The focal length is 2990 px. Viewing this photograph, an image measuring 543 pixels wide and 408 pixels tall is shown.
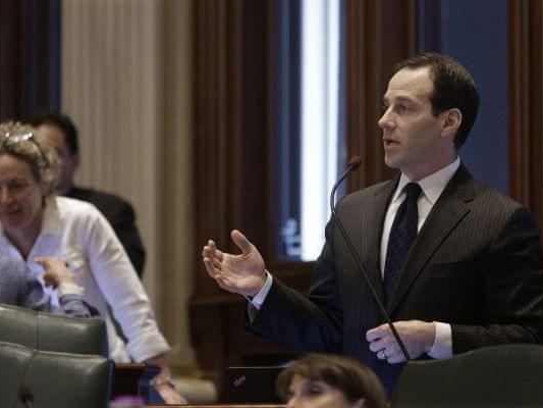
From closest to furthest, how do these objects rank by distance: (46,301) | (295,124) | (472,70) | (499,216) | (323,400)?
(323,400)
(499,216)
(46,301)
(472,70)
(295,124)

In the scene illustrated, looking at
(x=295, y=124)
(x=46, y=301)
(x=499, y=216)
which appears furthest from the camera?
(x=295, y=124)

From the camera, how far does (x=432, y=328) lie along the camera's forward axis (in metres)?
6.99

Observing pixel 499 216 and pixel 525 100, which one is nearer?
pixel 499 216

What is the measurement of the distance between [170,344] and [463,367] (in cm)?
953

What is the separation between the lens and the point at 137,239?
12860 millimetres

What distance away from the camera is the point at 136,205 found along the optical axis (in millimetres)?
15477

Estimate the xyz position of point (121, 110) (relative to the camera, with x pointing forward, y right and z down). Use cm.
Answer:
(1558, -78, -49)

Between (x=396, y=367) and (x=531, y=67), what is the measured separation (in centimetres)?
409

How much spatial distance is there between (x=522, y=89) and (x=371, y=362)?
399cm

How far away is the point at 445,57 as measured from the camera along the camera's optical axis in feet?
25.7

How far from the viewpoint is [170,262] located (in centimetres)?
1535

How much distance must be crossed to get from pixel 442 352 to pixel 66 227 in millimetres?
4086

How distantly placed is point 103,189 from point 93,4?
0.97 m

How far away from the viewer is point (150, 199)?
15.4 meters

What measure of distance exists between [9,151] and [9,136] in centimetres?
18

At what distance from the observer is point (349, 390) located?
195 inches

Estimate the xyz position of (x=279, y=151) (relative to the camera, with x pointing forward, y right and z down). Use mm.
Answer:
(14500, 39, -254)

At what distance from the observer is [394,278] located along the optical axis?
742 cm

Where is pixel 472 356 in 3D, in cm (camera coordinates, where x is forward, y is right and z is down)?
(563, 38, 29)

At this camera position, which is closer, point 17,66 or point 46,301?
point 46,301

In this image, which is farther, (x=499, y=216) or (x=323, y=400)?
(x=499, y=216)

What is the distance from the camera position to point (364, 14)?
515 inches
